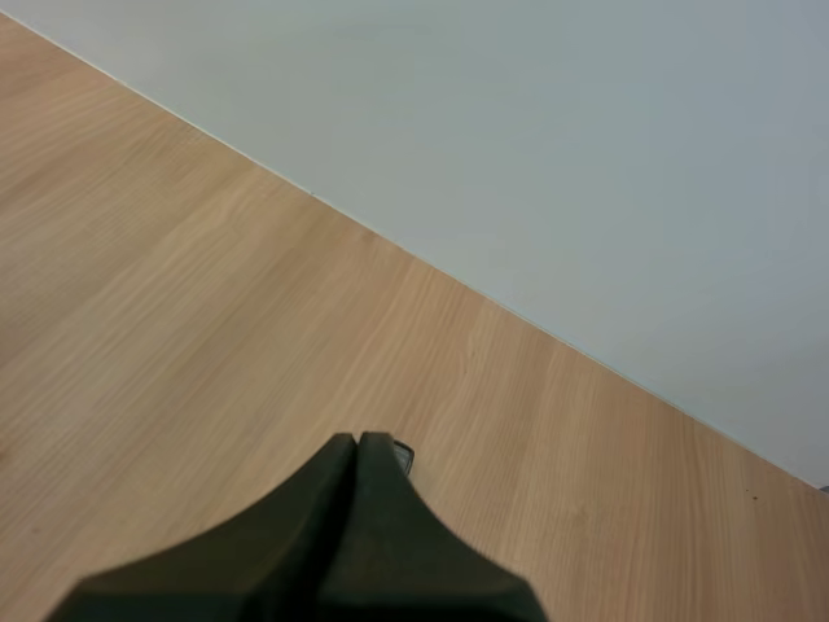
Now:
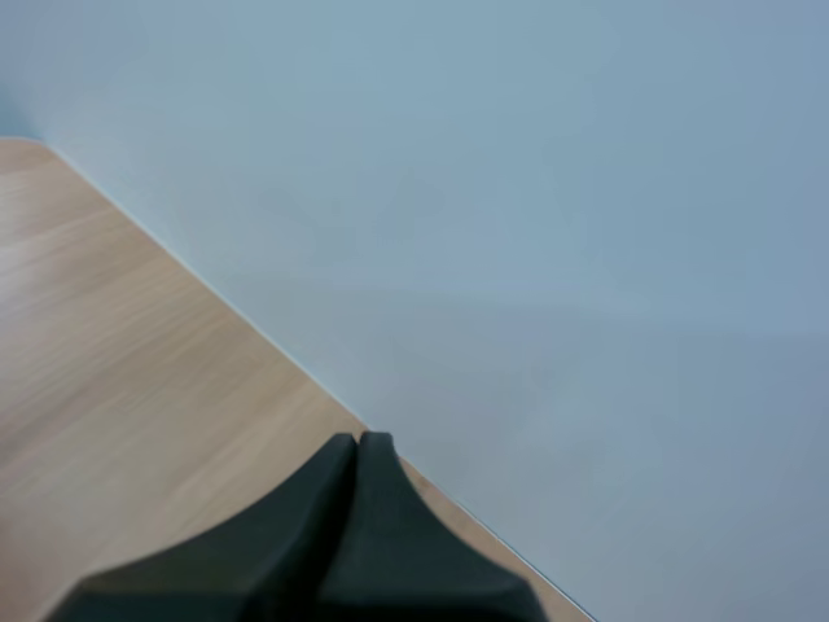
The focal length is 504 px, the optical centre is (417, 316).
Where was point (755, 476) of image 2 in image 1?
[621, 88]
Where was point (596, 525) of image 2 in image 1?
[518, 203]
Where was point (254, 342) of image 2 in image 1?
[200, 137]
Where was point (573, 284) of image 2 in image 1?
out of view
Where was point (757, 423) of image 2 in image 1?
[618, 34]
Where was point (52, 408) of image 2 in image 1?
[18, 184]
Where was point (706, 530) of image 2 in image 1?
[595, 163]
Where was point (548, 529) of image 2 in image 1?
[482, 230]
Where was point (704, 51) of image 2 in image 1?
out of view
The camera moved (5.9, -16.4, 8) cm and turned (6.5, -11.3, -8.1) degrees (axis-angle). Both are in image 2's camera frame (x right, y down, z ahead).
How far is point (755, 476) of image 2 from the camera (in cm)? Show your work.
In image 1: (621, 88)
Lens distortion: small
Corrected for the turn = (621, 88) rotated by (-6.5, 11.3, 8.1) degrees = (766, 172)
Disparity in y = 172 - 476 = -304 px
Pixels from centre = 172 - 316 = -144 px
Depth = (focal length · move down - pixels from centre · move ahead) / disparity = (504 · (-16.4) - (-144) · 8) / (-304) = (-8265.6 - (-1152)) / (-304) = -7113.6 / (-304) = 23.4 cm
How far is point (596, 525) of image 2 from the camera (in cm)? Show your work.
In image 1: (518, 203)
Lens distortion: small
Corrected for the turn = (518, 203) rotated by (-6.5, 11.3, 8.1) degrees = (636, 280)
Disparity in y = 280 - 525 = -245 px
Pixels from centre = 280 - 316 = -36 px
Depth = (focal length · move down - pixels from centre · move ahead) / disparity = (504 · (-16.4) - (-36) · 8) / (-245) = (-8265.6 - (-288)) / (-245) = -7977.6 / (-245) = 32.6 cm
